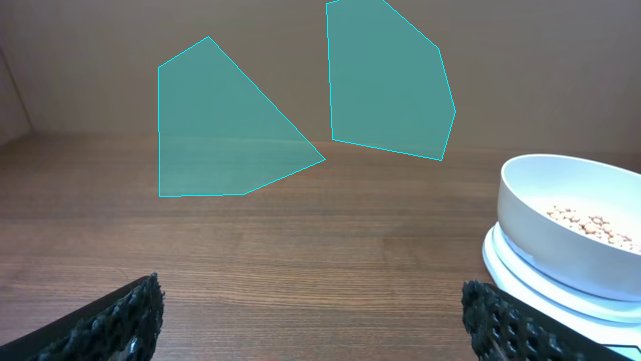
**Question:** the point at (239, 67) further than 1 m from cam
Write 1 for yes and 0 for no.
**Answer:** 0

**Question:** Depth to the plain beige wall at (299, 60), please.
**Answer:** about 0.547 m

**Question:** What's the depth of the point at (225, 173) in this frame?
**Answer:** about 0.494 m

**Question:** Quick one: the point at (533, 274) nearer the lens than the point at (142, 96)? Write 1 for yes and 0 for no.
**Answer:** 1

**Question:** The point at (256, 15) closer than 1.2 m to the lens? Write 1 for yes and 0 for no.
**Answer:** 1

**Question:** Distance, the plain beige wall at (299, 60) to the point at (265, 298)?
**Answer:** about 0.397 m

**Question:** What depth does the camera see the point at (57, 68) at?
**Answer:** about 0.549 m

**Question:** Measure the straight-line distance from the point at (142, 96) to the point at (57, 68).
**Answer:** about 0.141 m

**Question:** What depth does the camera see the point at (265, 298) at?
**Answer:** about 0.300 m

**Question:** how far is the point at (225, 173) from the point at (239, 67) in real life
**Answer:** about 0.191 m

